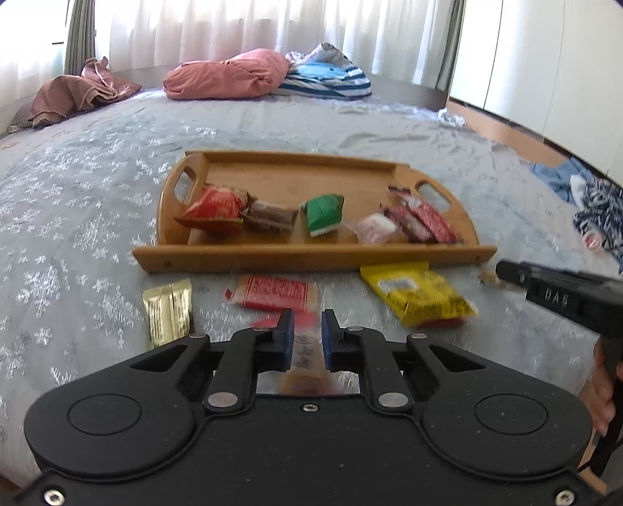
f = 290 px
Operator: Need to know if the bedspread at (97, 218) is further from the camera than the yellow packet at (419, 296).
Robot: yep
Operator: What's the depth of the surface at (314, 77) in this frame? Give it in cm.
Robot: roughly 122.2 cm
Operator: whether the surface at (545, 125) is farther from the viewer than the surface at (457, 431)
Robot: yep
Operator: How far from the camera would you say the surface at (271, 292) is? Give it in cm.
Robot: roughly 22.6 cm
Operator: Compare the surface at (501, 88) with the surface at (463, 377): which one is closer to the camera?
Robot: the surface at (463, 377)
